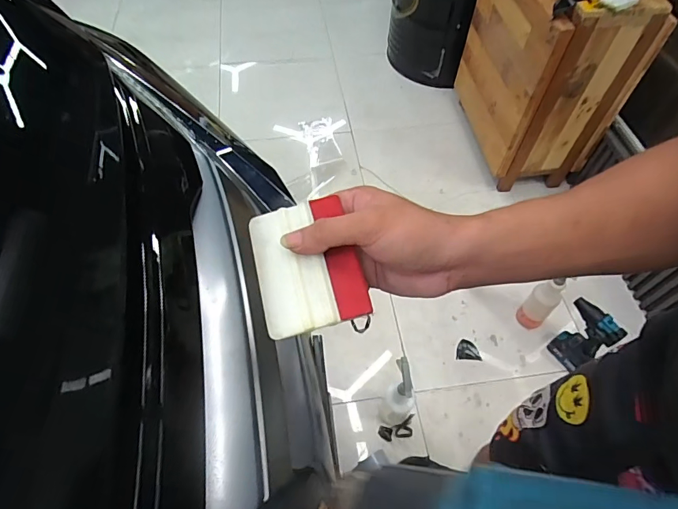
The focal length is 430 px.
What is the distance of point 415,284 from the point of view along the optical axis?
319 millimetres

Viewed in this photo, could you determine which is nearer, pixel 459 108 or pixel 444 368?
pixel 444 368

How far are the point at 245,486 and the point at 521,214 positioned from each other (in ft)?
0.96

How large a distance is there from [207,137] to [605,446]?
24.20 inches

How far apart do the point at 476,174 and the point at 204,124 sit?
4.887 feet

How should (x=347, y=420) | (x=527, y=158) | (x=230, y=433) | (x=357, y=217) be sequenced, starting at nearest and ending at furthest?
(x=357, y=217)
(x=230, y=433)
(x=347, y=420)
(x=527, y=158)

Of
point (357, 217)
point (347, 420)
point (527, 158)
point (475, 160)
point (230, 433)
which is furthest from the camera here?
point (475, 160)

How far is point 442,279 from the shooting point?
312 millimetres

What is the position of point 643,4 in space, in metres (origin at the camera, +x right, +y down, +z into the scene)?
(0.825, -0.677, 1.165)

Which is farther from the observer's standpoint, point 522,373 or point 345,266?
point 522,373

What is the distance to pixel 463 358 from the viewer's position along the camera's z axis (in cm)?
141.3

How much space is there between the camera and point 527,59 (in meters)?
1.35

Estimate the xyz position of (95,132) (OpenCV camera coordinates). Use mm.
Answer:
(-446, -223, 788)

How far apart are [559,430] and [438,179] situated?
1.41 meters

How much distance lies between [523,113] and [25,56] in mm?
1391

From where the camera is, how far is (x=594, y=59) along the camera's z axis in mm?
1293

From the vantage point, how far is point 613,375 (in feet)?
1.64

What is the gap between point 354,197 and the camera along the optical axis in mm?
332

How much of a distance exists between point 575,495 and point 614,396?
1.248 feet

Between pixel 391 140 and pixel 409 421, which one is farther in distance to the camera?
pixel 391 140

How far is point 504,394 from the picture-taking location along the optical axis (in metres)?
1.30

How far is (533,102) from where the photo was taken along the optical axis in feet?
4.70

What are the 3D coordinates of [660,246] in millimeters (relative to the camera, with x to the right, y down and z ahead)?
(244, -6, 326)
